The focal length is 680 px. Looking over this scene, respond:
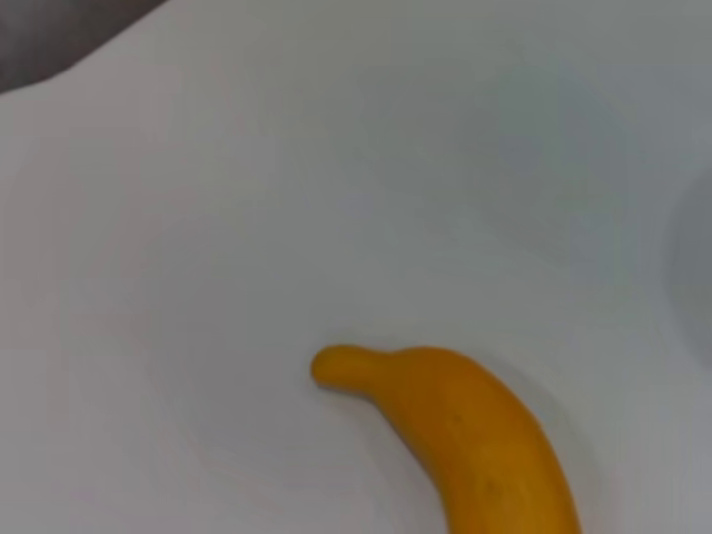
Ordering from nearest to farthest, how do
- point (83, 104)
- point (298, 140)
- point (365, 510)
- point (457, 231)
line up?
point (365, 510) → point (457, 231) → point (298, 140) → point (83, 104)

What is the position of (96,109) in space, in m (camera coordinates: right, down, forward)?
(-0.133, -0.085, 0.361)

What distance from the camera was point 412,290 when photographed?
26.2 centimetres

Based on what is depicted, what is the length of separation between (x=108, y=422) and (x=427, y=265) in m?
0.14

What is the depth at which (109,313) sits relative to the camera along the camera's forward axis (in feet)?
0.95

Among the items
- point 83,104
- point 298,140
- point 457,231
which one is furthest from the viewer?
point 83,104

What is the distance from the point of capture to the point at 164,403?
0.26 metres

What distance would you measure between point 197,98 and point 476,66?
0.14 meters

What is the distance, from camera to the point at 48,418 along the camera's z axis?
0.27 m

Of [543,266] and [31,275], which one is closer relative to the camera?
[543,266]

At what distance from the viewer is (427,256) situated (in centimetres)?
26.9

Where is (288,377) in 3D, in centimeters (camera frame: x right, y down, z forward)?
(-2.2, 4.1, 25.5)

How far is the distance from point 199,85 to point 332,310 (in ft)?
0.53

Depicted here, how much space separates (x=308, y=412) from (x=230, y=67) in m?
0.20

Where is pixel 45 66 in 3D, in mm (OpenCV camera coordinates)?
(-178, -120, 401)

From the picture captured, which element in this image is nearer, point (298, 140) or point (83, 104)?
point (298, 140)

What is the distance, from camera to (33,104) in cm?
37.2

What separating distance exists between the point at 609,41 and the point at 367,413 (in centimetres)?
20.0

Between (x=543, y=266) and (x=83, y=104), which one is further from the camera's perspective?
(x=83, y=104)

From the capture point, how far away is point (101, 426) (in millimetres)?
262

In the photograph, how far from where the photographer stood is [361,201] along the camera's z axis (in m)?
0.29

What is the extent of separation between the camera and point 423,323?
10.05 inches

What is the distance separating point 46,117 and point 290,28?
0.456ft
